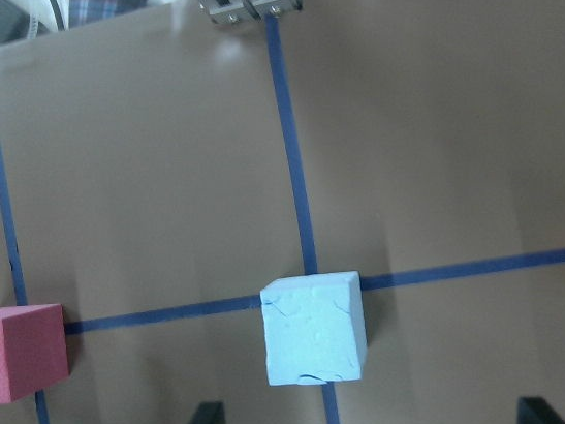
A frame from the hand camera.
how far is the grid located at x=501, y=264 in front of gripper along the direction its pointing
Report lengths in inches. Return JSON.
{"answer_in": 7.0}
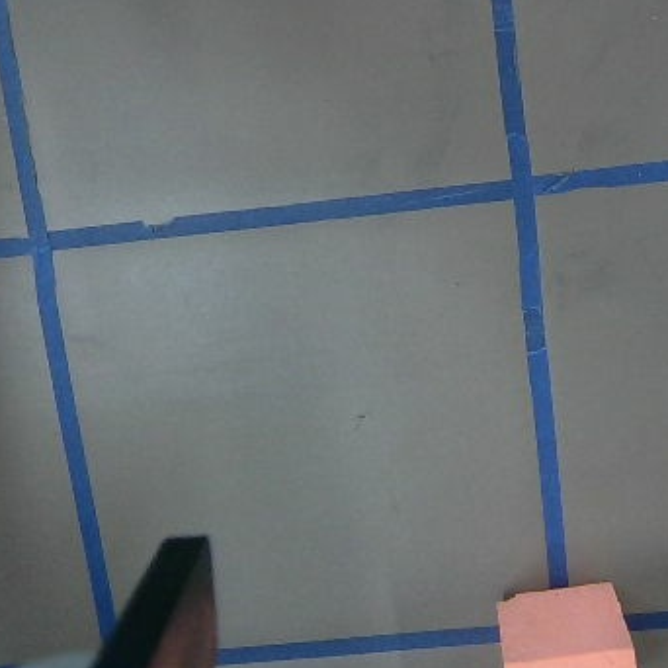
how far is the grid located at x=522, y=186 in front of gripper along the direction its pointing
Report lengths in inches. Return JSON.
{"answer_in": 11.5}
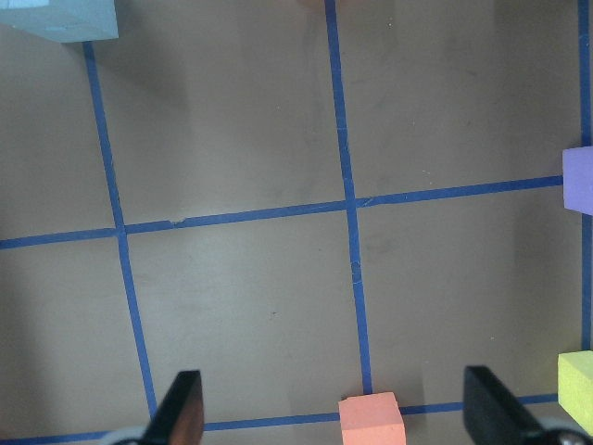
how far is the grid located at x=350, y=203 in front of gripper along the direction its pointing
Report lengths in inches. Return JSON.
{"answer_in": 11.4}
